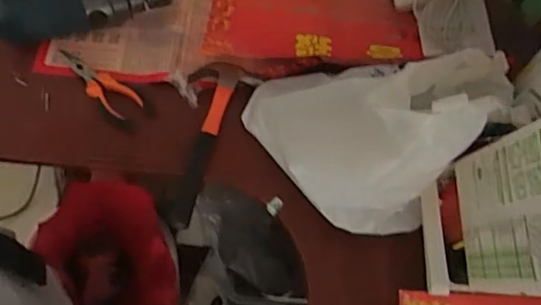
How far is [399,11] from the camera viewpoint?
2.653 ft

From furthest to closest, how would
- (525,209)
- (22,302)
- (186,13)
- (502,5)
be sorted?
(502,5), (186,13), (22,302), (525,209)

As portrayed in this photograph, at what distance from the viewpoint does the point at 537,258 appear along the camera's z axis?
47.0 cm

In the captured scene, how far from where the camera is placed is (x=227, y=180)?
696 mm

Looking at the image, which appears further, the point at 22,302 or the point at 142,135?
the point at 142,135

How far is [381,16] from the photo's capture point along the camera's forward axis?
81.3 centimetres

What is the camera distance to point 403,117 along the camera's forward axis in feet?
1.546

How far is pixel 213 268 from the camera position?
1132mm

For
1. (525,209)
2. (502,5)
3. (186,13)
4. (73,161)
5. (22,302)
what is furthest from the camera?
(502,5)

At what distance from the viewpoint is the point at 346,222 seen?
632mm

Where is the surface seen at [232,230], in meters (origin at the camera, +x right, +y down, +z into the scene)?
(-0.082, 0.166, 1.161)

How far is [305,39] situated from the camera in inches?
31.11

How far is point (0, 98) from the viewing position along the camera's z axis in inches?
28.26

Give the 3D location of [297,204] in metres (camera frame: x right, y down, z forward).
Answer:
(0.034, 0.065, 0.675)

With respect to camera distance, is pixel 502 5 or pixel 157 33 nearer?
pixel 157 33

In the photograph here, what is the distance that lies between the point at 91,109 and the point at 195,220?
42.8 cm

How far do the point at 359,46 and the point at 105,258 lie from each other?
669 mm

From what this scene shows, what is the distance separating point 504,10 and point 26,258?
0.782 m

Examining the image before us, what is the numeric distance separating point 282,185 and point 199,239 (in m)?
0.503

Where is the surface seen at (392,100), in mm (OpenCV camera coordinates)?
(115, -49, 511)

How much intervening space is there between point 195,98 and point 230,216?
454 mm

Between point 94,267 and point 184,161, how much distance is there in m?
0.510
